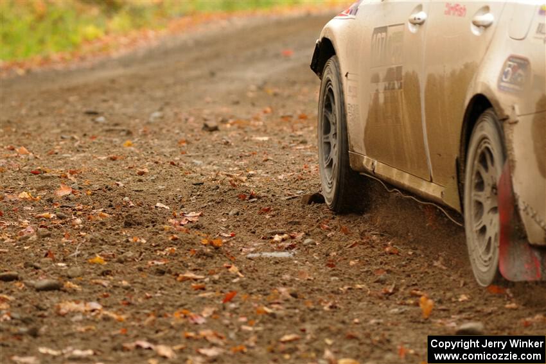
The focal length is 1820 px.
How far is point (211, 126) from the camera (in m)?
21.78
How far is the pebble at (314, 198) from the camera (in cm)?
1354.7
